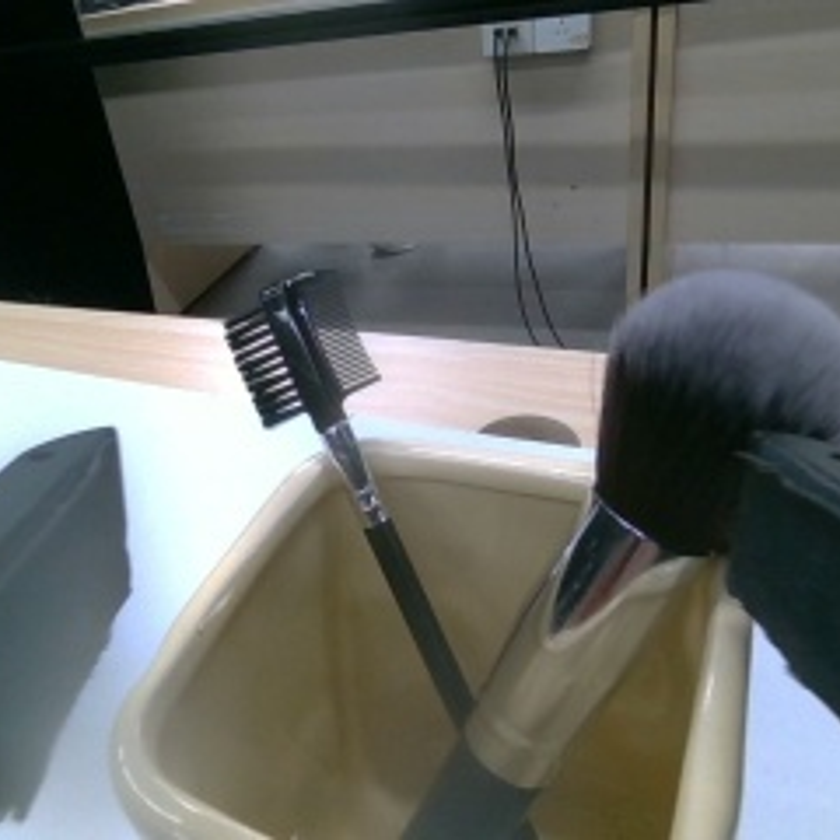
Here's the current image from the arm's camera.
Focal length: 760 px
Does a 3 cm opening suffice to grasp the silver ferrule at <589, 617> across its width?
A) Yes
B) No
A) Yes
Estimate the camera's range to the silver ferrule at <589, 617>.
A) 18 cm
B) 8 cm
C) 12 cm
C) 12 cm
